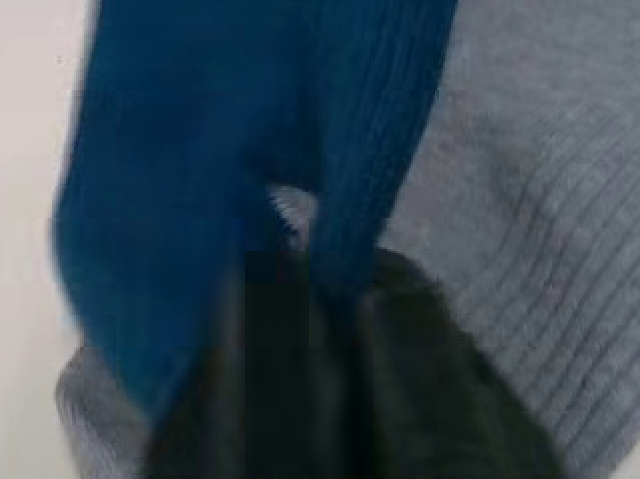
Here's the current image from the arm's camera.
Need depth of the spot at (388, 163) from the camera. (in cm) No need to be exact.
9 cm
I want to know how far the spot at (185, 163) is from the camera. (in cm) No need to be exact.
11 cm
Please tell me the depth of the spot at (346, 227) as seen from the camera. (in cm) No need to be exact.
9 cm
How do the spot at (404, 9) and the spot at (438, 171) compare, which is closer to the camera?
The spot at (404, 9)
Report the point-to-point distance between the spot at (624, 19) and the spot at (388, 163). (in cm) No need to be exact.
9 cm
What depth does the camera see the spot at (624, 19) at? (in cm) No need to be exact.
16 cm
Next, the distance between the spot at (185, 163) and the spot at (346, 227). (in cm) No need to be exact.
4 cm
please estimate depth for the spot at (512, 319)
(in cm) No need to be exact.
12 cm
